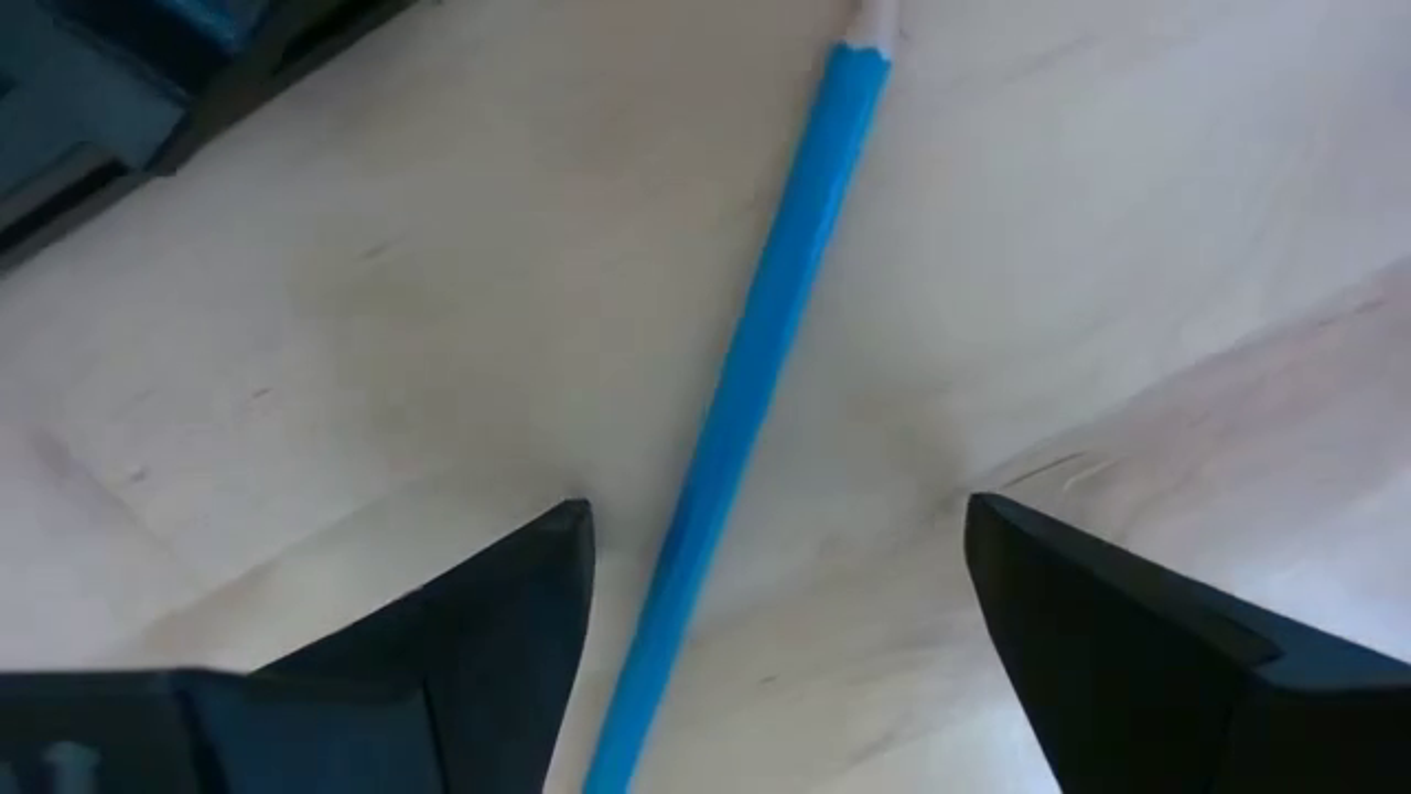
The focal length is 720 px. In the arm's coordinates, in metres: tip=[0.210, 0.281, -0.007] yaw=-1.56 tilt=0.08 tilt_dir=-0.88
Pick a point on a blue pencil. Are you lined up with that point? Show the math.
Blue pencil: at (759, 378)
Where the gripper would land: (779, 528)
Offset right in the image ~ -0.004 m
Offset up in the image ~ 0.025 m
Image right, in the arm's axes = (cos(yaw), sin(yaw)) = (cos(-1.56), sin(-1.56)) = (0.011, -1.000)
Image up, in the arm's axes = (-sin(yaw), cos(yaw)) = (1.000, 0.011)
Move = offset right * image right + offset up * image up = -0.004 * (0.011, -1.000) + 0.025 * (1.000, 0.011) = (0.025, 0.004) m
Goal = tip + move = (0.210, 0.281) + (0.025, 0.004) = (0.235, 0.285) m
Length of the move = sqrt(0.025**2 + 0.004**2) = 0.025 m
Lined up (within 0.02 m)? 0.025 >= 0.02, so no
